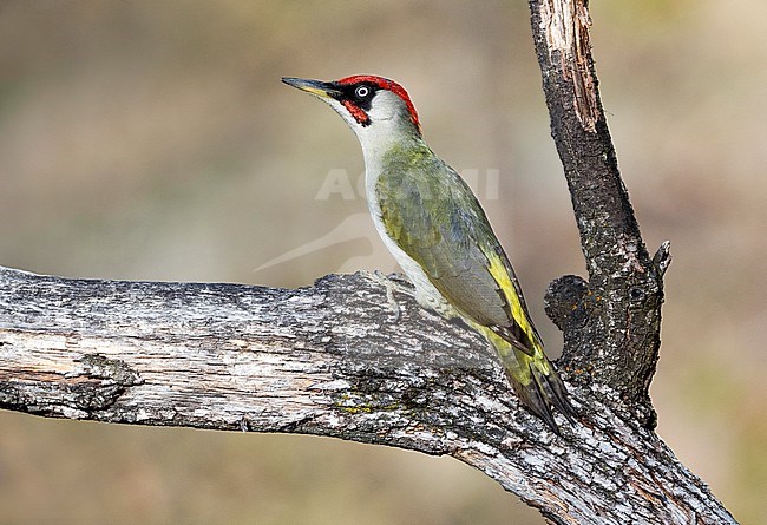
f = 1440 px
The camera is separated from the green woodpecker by 961 millimetres.
